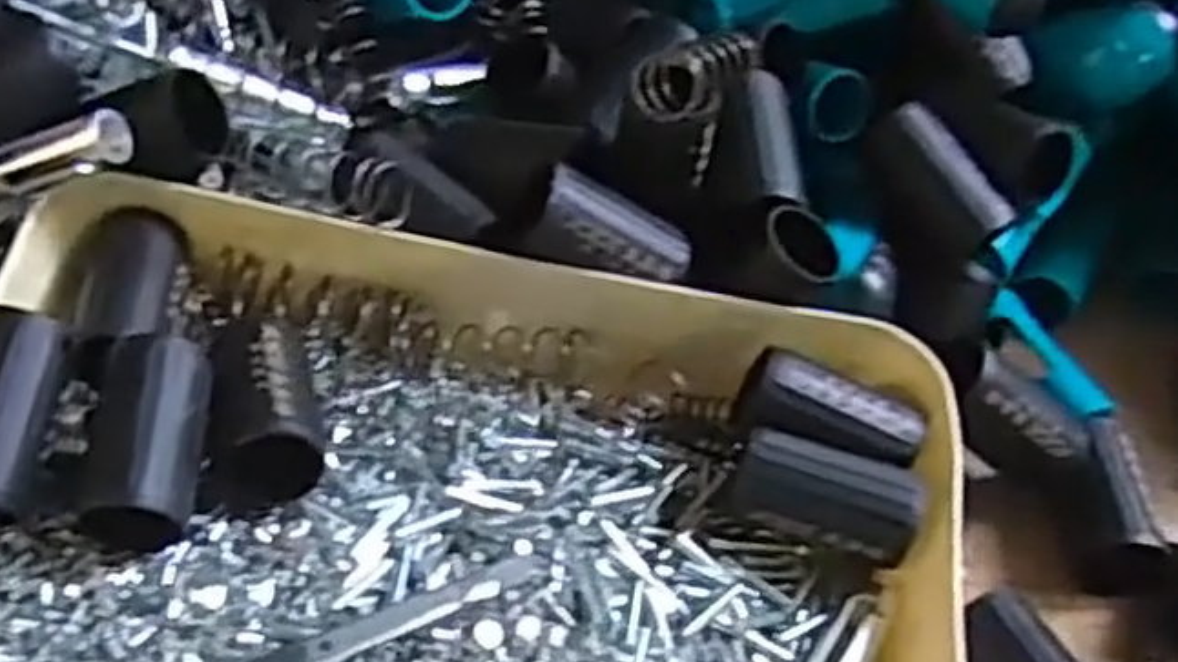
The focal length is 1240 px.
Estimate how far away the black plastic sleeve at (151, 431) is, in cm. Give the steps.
Edge pixels: (162, 335), (127, 550)
True span ≈ 6.9 cm
Span in pixels = √((162 − 127)² + (550 − 335)²) = 218 px
Depth = focal length × true span ÷ span in pixels = 1240 × 6.9 ÷ 218 = 39.2 cm
